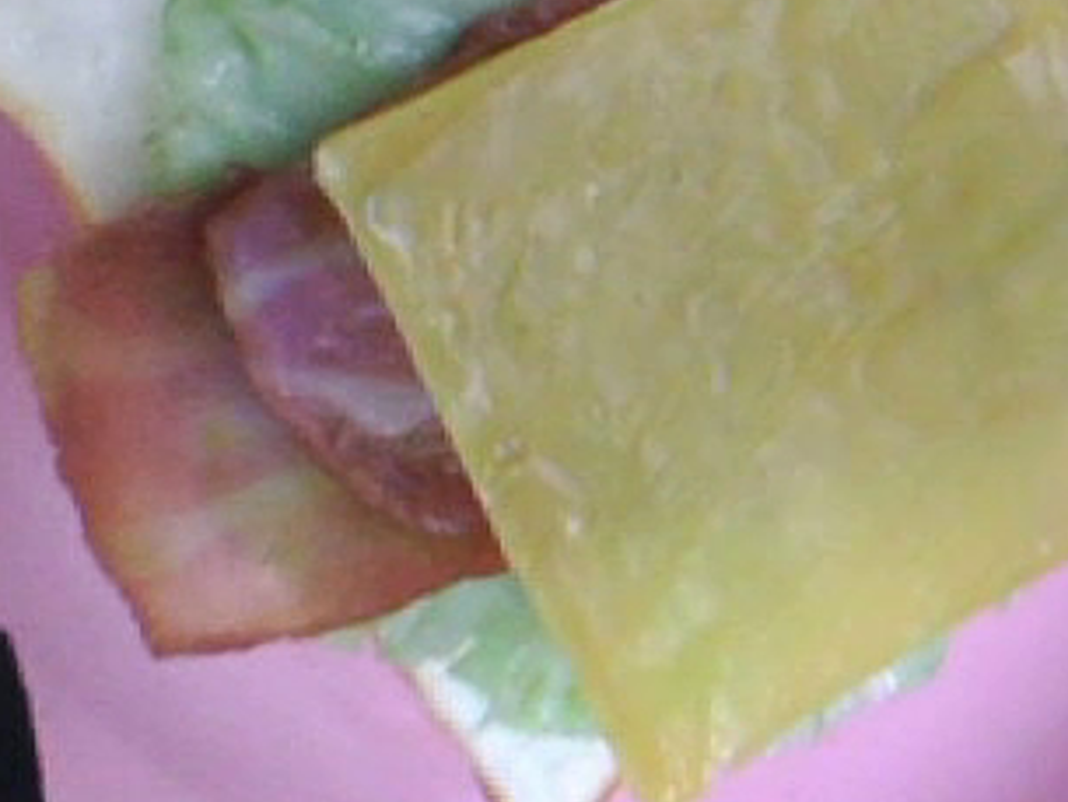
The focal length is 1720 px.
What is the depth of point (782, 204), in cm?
16.5
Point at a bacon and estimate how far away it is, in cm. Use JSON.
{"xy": [229, 541], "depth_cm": 16.6}
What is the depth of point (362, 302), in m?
0.168
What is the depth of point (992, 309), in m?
0.170
